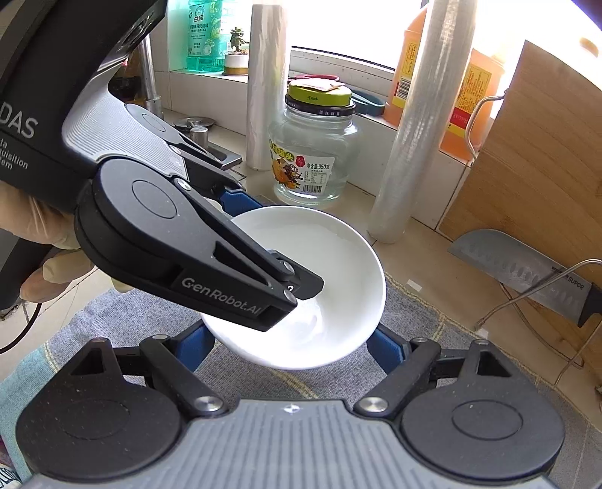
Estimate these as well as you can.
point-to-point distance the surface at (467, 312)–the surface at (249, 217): 0.254 m
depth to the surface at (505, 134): 0.195 m
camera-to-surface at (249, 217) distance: 0.176 m
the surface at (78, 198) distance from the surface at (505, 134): 0.321 m
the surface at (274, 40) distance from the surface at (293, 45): 0.265 m
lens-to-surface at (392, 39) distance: 0.352 m
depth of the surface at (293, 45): 0.469 m
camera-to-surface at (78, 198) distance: 0.062 m
